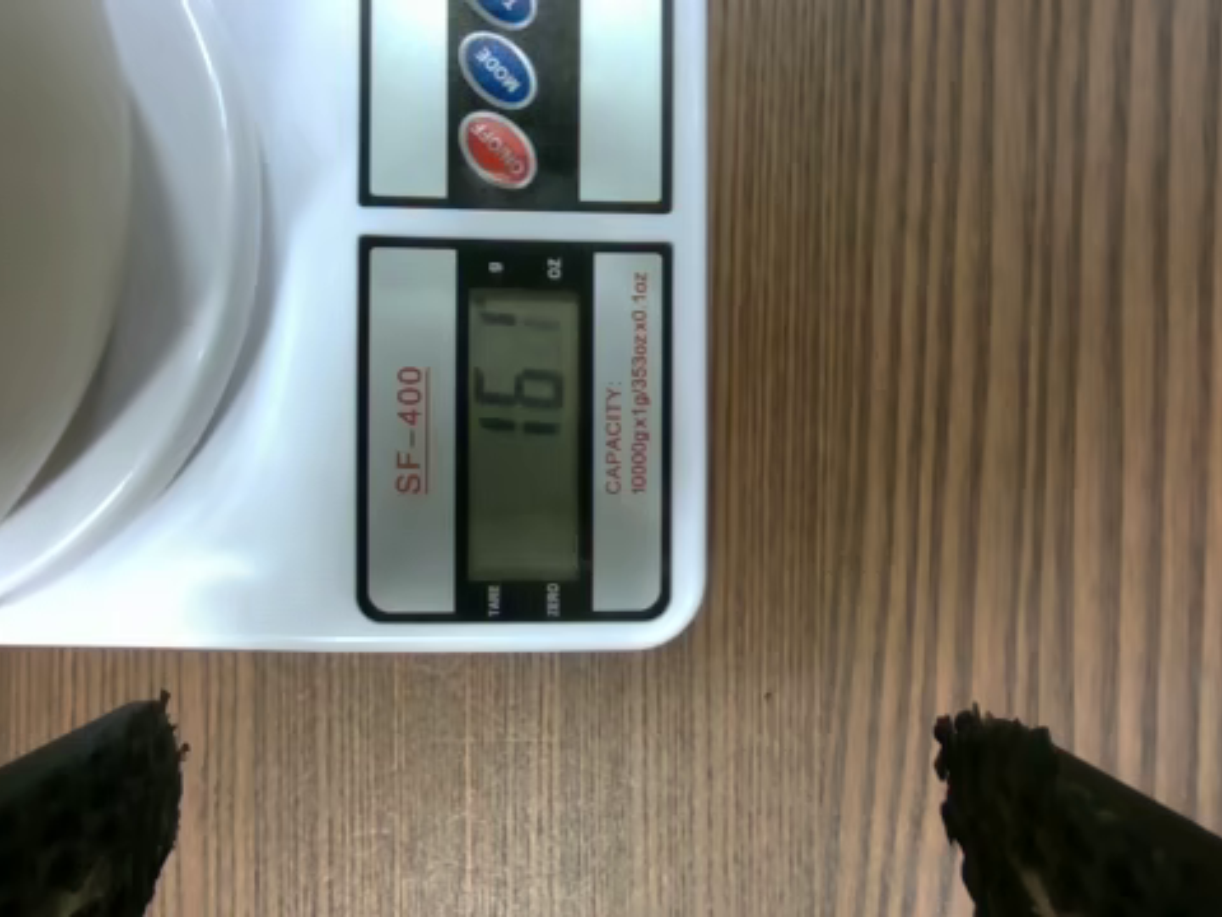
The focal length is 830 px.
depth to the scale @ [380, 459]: 5.7 in
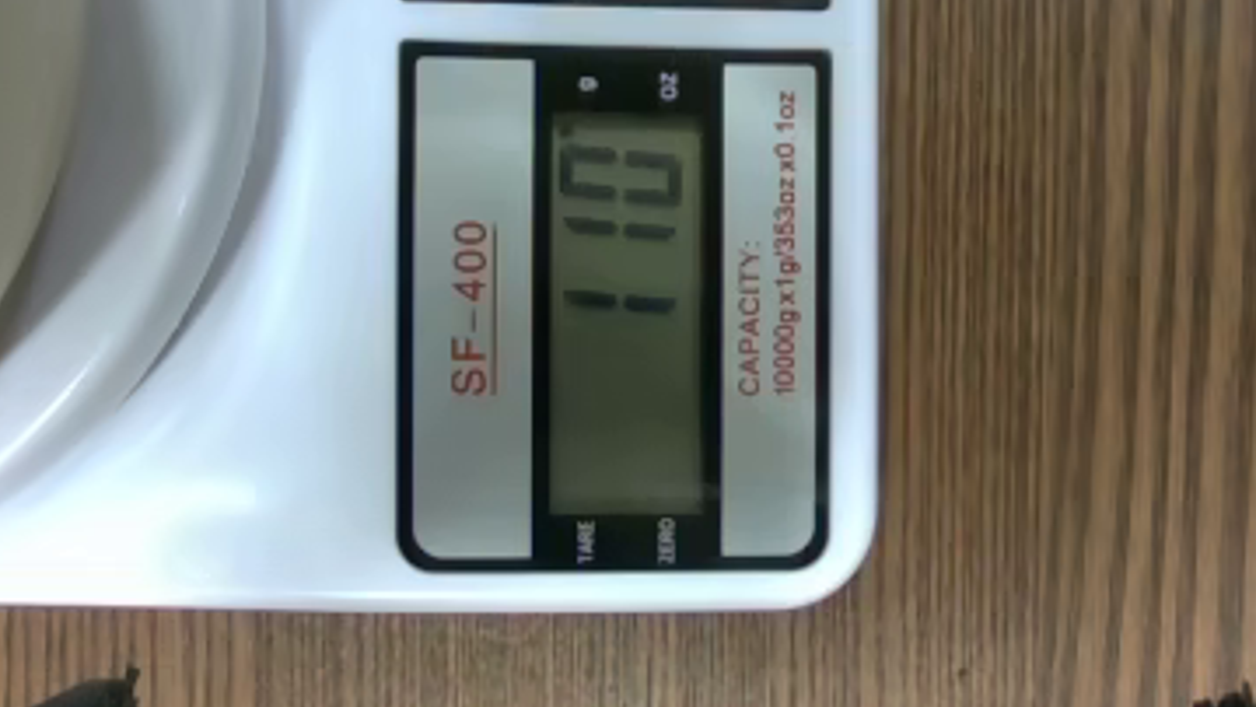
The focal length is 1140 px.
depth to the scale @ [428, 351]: 5.7 in
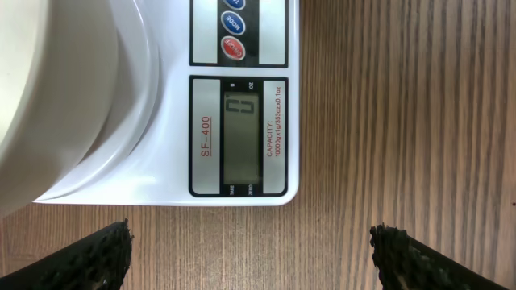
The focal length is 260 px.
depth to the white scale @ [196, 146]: 5.8 in
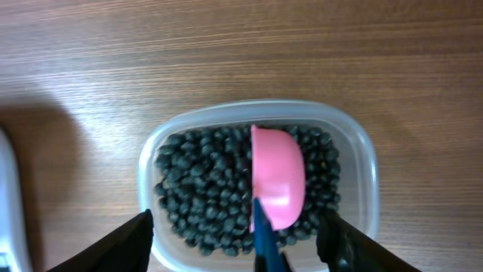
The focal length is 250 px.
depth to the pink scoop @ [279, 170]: 6.3 in
